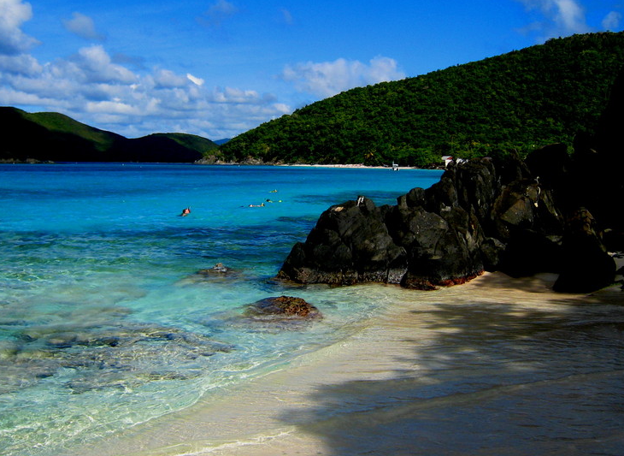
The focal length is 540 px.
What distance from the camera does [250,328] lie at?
8535mm

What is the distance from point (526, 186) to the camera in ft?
47.2

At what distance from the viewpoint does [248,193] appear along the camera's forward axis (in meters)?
46.3

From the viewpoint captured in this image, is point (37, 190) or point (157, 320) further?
point (37, 190)

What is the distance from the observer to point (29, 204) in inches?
1301

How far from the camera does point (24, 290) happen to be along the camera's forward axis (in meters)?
11.0

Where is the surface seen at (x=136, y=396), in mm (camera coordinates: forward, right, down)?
(5779, -1921, 1842)

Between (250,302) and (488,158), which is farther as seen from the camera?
(488,158)

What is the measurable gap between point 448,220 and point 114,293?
7.78 metres

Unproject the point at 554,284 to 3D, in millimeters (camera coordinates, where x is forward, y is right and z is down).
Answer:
(11097, 4836, 1134)

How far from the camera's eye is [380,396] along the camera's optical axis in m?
5.63

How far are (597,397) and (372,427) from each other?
229cm

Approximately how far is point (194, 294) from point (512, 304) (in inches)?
240

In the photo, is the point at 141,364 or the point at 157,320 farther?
the point at 157,320

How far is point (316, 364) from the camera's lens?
684 cm

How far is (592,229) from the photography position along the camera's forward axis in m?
10.8

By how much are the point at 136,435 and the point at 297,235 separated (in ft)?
52.1

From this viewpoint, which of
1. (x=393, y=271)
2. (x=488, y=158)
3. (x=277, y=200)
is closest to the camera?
(x=393, y=271)

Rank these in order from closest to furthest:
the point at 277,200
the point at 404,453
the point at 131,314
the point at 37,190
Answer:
1. the point at 404,453
2. the point at 131,314
3. the point at 277,200
4. the point at 37,190

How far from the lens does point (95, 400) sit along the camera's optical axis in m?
5.65

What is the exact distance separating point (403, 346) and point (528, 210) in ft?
25.7

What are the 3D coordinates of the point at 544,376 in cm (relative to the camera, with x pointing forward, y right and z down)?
(608, 254, 164)

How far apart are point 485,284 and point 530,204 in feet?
10.9
